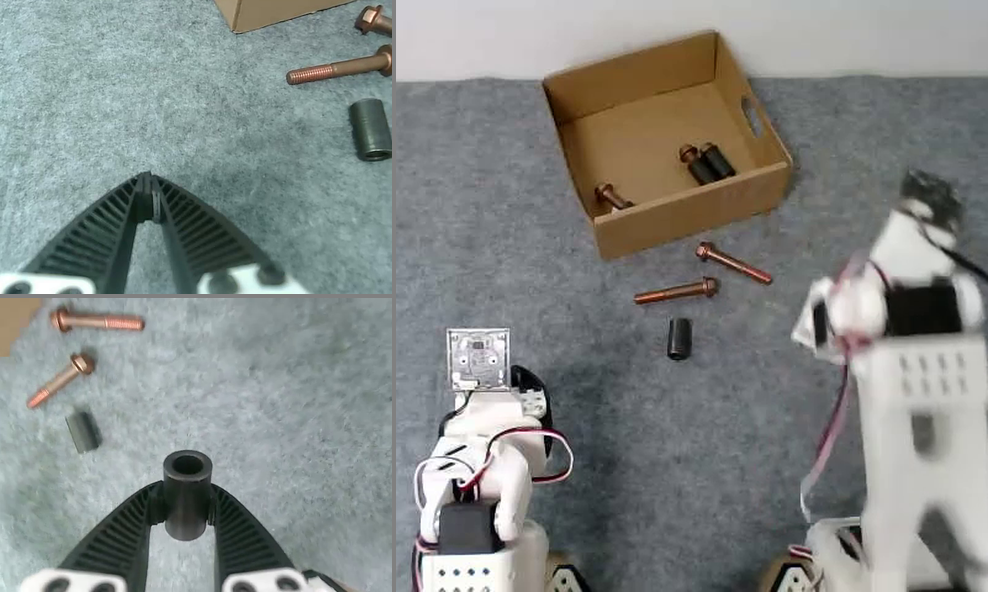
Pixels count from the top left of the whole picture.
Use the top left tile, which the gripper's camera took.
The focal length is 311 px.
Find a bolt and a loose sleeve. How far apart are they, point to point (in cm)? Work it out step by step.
Bolt: at (337, 69), depth ≈ 20.6 cm
Loose sleeve: at (371, 128), depth ≈ 18.0 cm
Gap across the image ≈ 4.0 cm
Depth gap = 20.6 - 18.0 = 2.6 cm
Straight-line distance = √(gap across the image² + depth gap²) = √(4.0² + 2.6²) = 4.8 cm
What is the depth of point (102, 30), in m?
0.237
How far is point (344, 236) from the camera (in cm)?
16.6
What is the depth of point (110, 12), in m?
0.246
